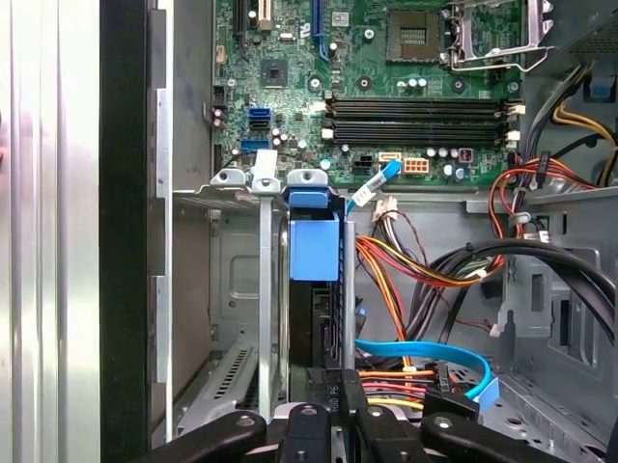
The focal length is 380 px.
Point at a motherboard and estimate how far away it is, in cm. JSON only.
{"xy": [344, 86], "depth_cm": 30.3}
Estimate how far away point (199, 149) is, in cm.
27.9
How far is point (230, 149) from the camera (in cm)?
30.4
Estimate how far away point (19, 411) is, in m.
0.33
